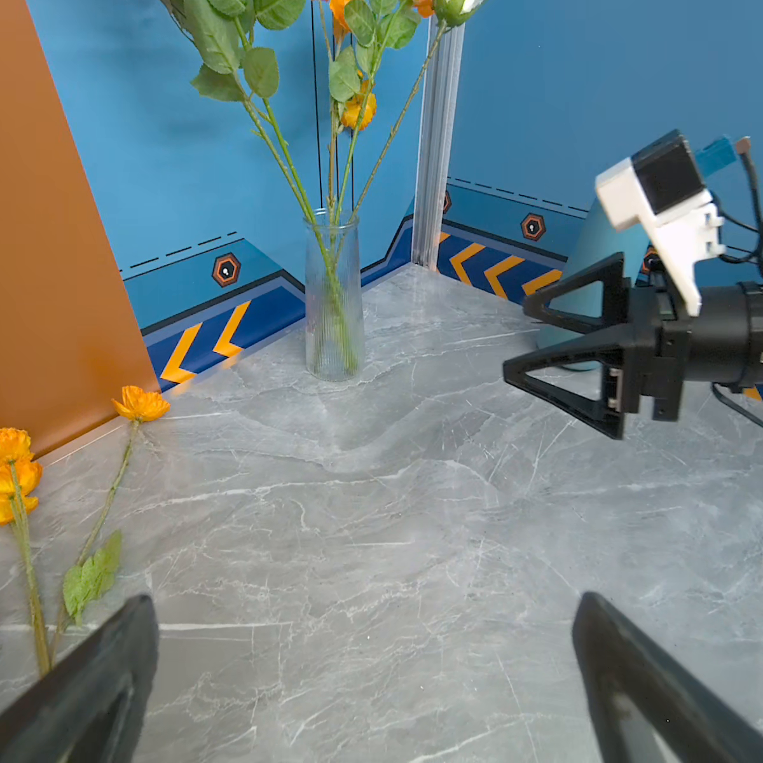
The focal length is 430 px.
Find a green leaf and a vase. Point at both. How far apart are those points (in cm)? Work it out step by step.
Green leaf: at (261, 67), depth ~ 36.5 cm
Vase: at (333, 247), depth ~ 51.5 cm
Offset across the image ~ 11.4 cm
Depth offset = 51.5 - 36.5 = 15.0 cm
Distance = sqrt(offset across the image**2 + depth offset**2) = sqrt(11.4**2 + 15.0**2) = 18.8 cm
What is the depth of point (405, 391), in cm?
58.3
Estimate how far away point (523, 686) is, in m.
0.327
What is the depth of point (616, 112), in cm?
61.4
